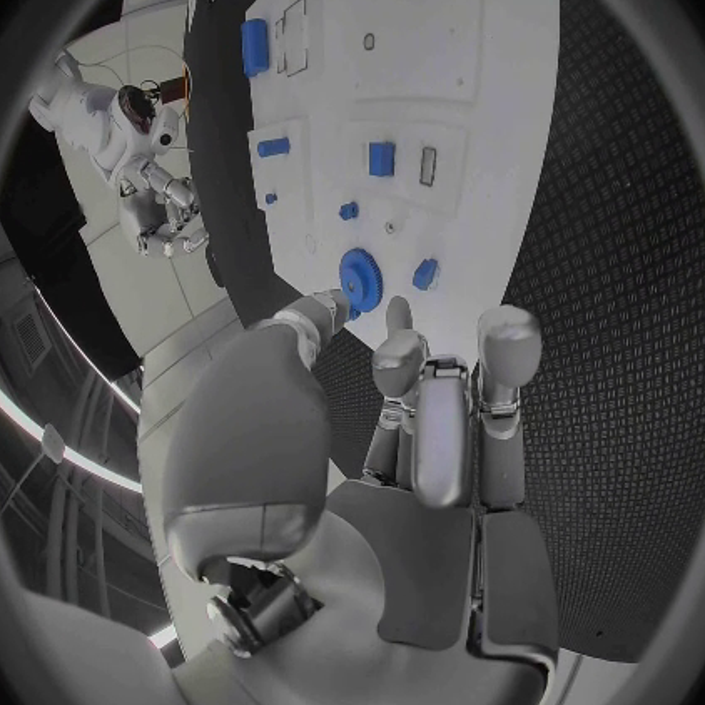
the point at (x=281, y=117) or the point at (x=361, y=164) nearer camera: point at (x=361, y=164)
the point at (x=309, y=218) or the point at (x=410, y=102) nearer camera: point at (x=410, y=102)
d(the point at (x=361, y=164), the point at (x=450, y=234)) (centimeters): 9.3
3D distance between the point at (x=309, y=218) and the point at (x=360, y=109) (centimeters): 12.8
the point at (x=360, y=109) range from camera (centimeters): 15.4
